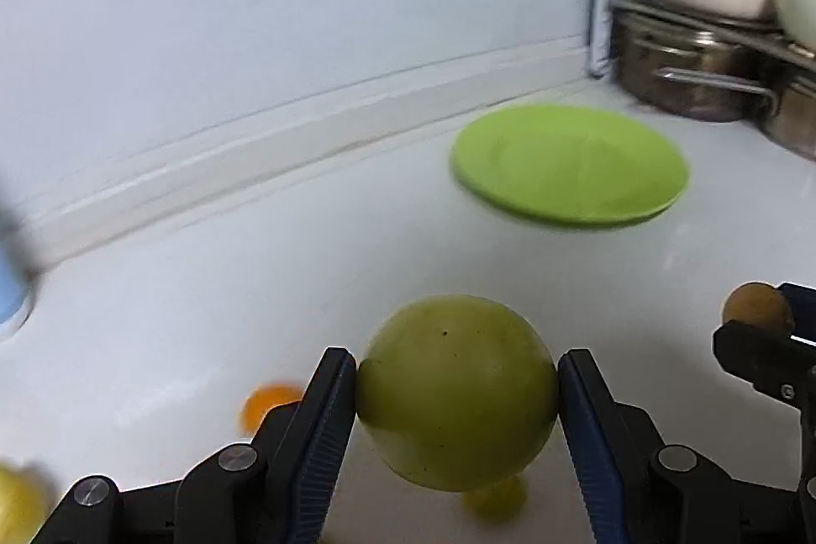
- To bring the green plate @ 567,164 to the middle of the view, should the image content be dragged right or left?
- Left
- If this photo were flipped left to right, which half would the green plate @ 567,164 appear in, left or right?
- Left
